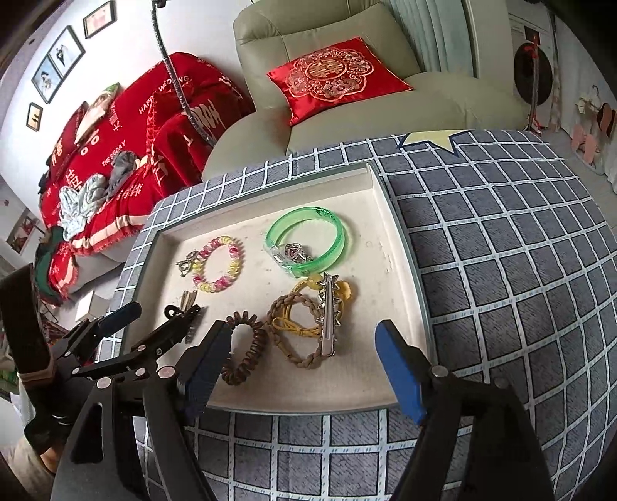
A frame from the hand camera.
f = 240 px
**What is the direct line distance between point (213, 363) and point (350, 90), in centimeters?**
77.1 cm.

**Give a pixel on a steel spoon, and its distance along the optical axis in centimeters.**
Not in this picture.

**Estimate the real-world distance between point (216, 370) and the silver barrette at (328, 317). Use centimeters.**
9.0 cm.

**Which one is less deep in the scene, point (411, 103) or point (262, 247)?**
Point (262, 247).

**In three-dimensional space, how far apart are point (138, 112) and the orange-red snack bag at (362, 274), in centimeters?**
No orange-red snack bag in view.

